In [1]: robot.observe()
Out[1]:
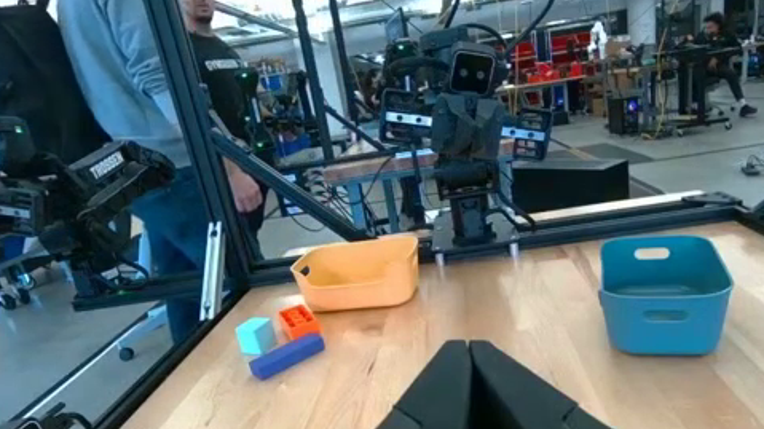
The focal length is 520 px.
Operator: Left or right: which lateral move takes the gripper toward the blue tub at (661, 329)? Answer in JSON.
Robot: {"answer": "right"}
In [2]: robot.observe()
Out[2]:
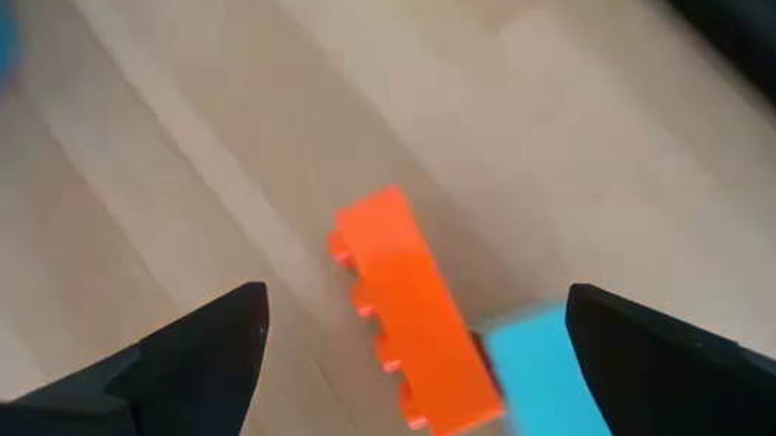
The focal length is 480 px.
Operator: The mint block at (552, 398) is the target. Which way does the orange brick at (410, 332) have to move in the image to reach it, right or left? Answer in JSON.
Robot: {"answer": "right"}
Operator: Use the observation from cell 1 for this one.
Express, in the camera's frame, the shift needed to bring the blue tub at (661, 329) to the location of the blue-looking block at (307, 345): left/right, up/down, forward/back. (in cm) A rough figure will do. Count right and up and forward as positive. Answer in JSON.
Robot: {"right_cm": -31, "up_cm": -3, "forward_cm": 12}
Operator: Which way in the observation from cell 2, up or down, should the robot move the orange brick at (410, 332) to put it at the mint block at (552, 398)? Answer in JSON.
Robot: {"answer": "down"}
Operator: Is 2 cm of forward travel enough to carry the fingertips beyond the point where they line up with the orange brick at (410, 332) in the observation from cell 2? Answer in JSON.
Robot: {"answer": true}
